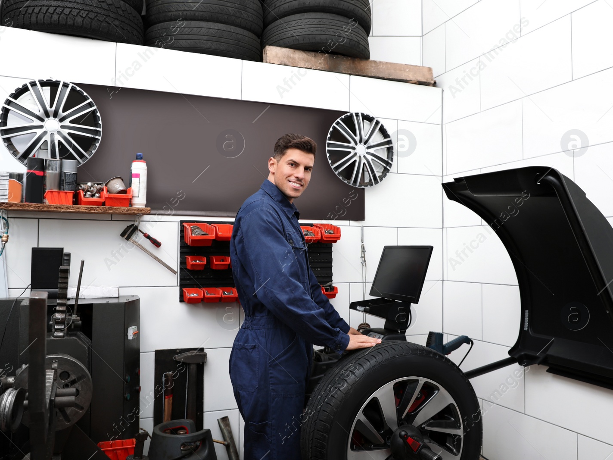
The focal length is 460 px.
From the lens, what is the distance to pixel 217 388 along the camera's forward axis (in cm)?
285

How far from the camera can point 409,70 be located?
343 centimetres

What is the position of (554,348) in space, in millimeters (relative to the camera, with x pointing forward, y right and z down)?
(2370, 1300, 622)

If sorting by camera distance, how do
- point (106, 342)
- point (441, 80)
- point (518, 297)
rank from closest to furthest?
point (106, 342)
point (518, 297)
point (441, 80)

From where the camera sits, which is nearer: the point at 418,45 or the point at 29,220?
the point at 29,220

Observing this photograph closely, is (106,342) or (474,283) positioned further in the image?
(474,283)

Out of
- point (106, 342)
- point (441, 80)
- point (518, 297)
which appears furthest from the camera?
point (441, 80)

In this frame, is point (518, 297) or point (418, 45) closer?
point (518, 297)

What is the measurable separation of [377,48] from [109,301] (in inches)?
109

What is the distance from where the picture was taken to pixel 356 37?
3.20 metres

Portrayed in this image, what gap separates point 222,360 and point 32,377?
5.70 ft

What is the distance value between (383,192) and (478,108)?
86 cm

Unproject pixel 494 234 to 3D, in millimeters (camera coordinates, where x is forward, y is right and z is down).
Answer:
(2928, 1215, 31)

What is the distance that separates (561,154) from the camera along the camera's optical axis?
2.51 m

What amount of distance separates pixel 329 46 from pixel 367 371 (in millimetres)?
2278

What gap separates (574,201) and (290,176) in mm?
1198

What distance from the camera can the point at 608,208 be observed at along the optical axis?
2.25 metres

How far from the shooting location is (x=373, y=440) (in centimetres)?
182

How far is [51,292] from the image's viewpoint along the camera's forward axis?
2322 mm

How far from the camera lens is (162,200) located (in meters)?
2.81

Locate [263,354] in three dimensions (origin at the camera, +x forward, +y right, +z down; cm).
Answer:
(192, -18, 52)

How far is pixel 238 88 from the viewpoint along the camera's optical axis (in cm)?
300

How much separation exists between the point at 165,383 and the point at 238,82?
6.32 feet
